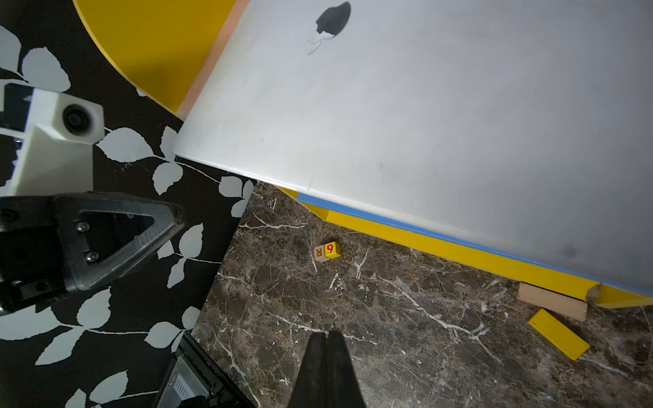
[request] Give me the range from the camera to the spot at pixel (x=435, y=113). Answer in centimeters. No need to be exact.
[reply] 9 cm
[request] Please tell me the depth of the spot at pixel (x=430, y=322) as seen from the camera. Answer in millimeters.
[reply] 424 mm
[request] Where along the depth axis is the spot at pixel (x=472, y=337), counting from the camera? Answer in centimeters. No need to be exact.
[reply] 39 cm
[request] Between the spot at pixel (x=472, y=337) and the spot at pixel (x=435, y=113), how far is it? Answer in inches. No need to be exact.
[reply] 17 in
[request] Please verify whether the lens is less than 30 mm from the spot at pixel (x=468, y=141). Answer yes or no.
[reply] no
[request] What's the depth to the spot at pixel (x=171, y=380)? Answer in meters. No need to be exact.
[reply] 0.70 m
